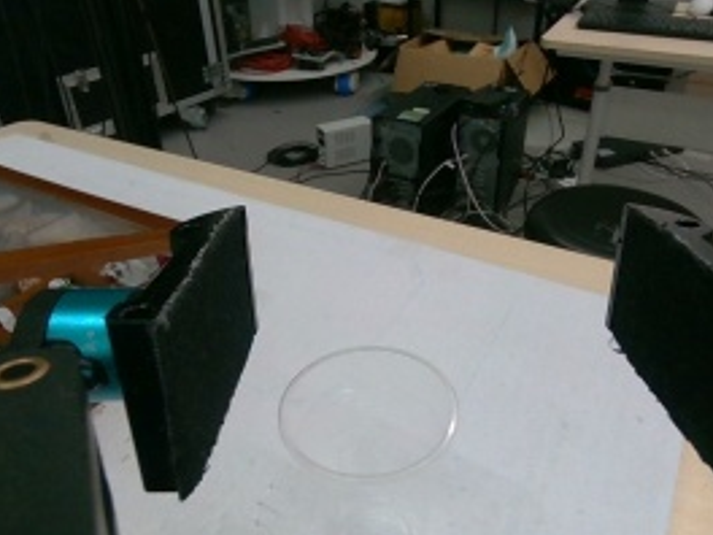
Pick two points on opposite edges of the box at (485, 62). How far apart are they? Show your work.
Actual span: about 67.6 cm
Endpoints: (398, 61), (547, 64)
Apparent span = sqrt((547 - 398)^2 + (64 - 61)^2) = 149 px
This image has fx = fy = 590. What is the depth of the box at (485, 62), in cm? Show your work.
Depth = focal length * actual span / apparent span = 590 * 67.6 / 149 = 267.7 cm
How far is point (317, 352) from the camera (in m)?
0.395
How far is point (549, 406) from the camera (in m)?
0.355
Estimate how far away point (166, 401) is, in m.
0.075
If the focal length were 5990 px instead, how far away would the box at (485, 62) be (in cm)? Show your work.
Depth = focal length * actual span / apparent span = 5990 * 67.6 / 149 = 2717.6 cm
